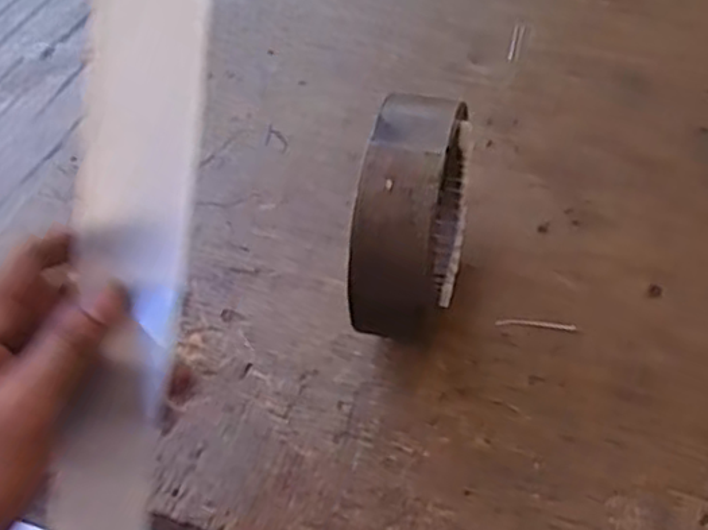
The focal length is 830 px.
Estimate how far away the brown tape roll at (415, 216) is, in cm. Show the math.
Opposite edges: (421, 95), (396, 338)
Actual span: about 12.3 cm
Span in pixels = sqrt((421 - 396)^2 + (338 - 95)^2) = 244 px
Depth = focal length * actual span / span in pixels = 830 * 12.3 / 244 = 41.8 cm
